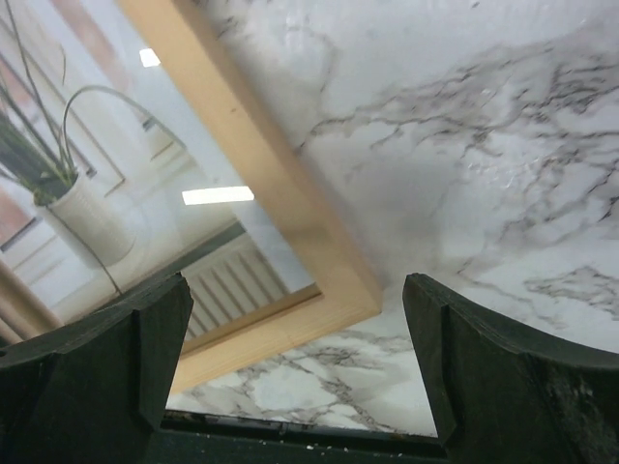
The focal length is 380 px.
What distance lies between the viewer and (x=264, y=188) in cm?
17.1

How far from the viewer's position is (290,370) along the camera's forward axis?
0.240 meters

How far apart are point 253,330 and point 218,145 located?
10.0 cm

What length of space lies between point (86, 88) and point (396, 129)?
0.497 feet

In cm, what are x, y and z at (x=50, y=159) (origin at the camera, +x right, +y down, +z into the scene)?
(-14.2, -4.1, 20.5)

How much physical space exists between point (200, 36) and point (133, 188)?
0.293 feet

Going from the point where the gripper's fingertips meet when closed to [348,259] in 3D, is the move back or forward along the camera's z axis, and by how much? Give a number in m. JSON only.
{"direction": "forward", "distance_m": 0.030}

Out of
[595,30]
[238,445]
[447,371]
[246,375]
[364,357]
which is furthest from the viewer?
[238,445]

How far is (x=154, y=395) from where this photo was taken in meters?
0.113

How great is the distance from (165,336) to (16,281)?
0.195 meters

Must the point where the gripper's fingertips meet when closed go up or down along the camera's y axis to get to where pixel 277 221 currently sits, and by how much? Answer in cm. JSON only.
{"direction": "up", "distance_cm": 2.5}

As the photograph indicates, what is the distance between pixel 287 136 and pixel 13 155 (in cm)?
15.9

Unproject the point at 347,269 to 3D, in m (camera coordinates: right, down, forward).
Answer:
(0.017, 0.017, 0.179)

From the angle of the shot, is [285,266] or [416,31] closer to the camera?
[416,31]

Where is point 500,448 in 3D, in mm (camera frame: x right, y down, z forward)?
(39, 44, 77)

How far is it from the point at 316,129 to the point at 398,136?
3.7cm

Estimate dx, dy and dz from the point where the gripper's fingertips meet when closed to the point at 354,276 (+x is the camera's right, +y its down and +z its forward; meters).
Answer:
(0.026, 0.001, 0.031)

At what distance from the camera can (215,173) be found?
0.189 metres

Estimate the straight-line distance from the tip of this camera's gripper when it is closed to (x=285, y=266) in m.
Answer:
0.052

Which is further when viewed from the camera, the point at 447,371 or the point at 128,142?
the point at 128,142

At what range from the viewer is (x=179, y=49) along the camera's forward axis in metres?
0.153

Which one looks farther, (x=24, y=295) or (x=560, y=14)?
(x=24, y=295)

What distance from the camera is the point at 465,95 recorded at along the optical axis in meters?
0.154

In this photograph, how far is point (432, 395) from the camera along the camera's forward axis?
0.118 metres

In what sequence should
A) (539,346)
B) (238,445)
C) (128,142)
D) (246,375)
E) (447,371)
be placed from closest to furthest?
(539,346) < (447,371) < (128,142) < (246,375) < (238,445)

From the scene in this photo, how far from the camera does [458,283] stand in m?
0.190

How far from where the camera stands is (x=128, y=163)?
19.7 cm
